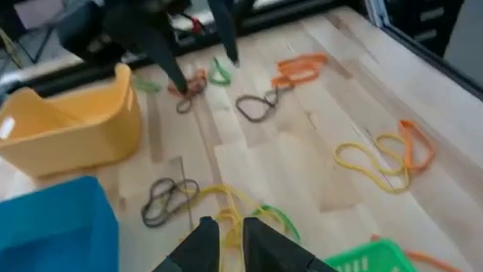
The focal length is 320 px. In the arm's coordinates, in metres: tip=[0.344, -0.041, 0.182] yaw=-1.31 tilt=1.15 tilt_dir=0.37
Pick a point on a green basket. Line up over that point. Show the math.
Green basket: pixel (373, 264)
Spot straight below the gripper: below the image
Offset right in the image ≈ 0.086 m
Offset up in the image ≈ 0.055 m
Image right, in the arm's axes = (cos(yaw), sin(yaw)) = (cos(-1.31), sin(-1.31)) = (0.258, -0.966)
Image up, in the arm's axes = (-sin(yaw), cos(yaw)) = (0.966, 0.258)
Move = offset right × image right + offset up × image up = 0.086 × (0.258, -0.966) + 0.055 × (0.966, 0.258) = (0.075, -0.069) m
Goal = tip + move = (0.344, -0.041) + (0.075, -0.069) = (0.419, -0.110) m
Length of the move = √(0.075² + (-0.069)²) = 0.102 m
Already lined up (within 0.02 m)? 0.102 ≥ 0.02, so no
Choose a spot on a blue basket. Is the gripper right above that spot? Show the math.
Blue basket: pixel (30, 247)
Spot straight below the gripper: below the image
Offset right in the image ≈ -0.265 m
Offset up in the image ≈ 0.142 m
Image right, in the arm's axes = (cos(yaw), sin(yaw)) = (cos(-1.31), sin(-1.31)) = (0.258, -0.966)
Image up, in the arm's axes = (-sin(yaw), cos(yaw)) = (0.966, 0.258)
Move = offset right × image right + offset up × image up = -0.265 × (0.258, -0.966) + 0.142 × (0.966, 0.258) = (0.069, 0.293) m
Goal = tip + move = (0.344, -0.041) + (0.069, 0.293) = (0.413, 0.252) m
Length of the move = √(0.069² + 0.293²) = 0.301 m
Lined up (within 0.02 m)? 0.301 ≥ 0.02, so no
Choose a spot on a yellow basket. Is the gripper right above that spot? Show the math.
Yellow basket: pixel (72, 131)
Spot straight below the gripper: below the image
Offset right in the image ≈ -0.199 m
Offset up in the image ≈ 0.249 m
Image right, in the arm's axes = (cos(yaw), sin(yaw)) = (cos(-1.31), sin(-1.31)) = (0.258, -0.966)
Image up, in the arm's axes = (-sin(yaw), cos(yaw)) = (0.966, 0.258)
Move = offset right × image right + offset up × image up = -0.199 × (0.258, -0.966) + 0.249 × (0.966, 0.258) = (0.189, 0.256) m
Goal = tip + move = (0.344, -0.041) + (0.189, 0.256) = (0.533, 0.215) m
Length of the move = √(0.189² + 0.256²) = 0.318 m
Lined up (within 0.02 m)? 0.318 ≥ 0.02, so no
